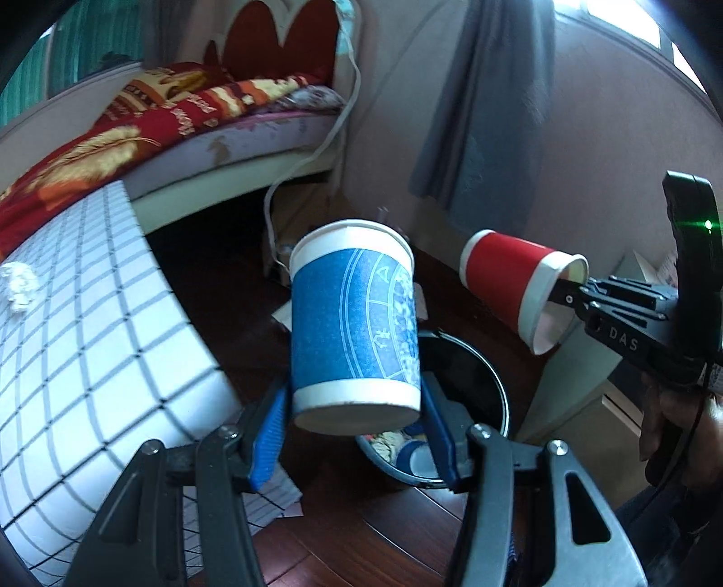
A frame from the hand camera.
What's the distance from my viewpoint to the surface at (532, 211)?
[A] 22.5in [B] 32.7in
[A] 22.5in
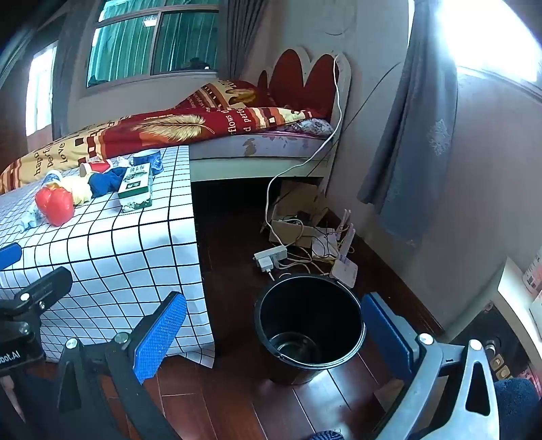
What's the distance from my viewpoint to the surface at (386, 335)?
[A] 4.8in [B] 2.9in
[B] 2.9in
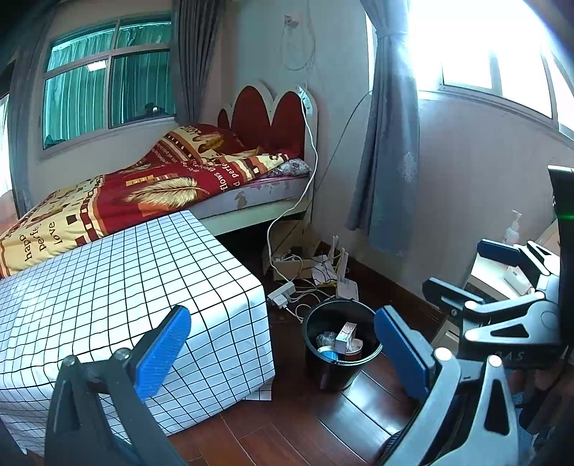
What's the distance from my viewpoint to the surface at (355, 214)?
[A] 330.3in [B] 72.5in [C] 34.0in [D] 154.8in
[C] 34.0in
